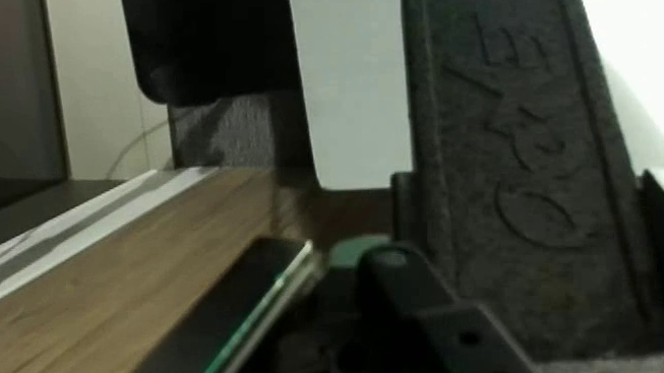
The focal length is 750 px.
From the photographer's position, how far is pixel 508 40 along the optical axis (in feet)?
0.567

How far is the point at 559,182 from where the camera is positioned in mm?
152

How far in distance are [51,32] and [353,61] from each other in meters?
1.208

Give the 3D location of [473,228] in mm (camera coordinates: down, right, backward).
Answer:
(8, 28, -148)

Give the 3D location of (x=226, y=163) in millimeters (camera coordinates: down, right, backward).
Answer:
(-43, -184, -1345)

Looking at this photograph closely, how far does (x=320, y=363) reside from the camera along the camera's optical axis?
0.119 meters

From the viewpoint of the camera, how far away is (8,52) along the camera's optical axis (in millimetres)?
1444

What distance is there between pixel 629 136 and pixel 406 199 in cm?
23.8

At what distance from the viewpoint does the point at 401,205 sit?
0.148 m

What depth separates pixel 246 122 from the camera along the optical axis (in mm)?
1300

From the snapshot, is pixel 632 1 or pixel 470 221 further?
pixel 632 1

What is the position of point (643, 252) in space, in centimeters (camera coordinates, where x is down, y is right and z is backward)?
(1.3, 6.1, -14.1)

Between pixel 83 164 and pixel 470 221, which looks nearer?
pixel 470 221

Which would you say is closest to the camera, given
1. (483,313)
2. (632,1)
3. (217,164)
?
(483,313)

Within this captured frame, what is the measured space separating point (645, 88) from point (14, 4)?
1.359 metres

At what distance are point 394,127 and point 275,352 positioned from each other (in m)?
0.292

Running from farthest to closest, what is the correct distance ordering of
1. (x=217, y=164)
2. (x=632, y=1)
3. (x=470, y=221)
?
(x=217, y=164), (x=632, y=1), (x=470, y=221)

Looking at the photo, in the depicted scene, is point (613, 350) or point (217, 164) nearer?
point (613, 350)

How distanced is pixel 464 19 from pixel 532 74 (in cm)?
2.3

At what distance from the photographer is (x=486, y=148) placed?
6.20 inches

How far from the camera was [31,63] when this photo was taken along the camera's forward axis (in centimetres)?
146.5

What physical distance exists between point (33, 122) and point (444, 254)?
1.464 metres

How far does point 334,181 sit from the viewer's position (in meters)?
0.411
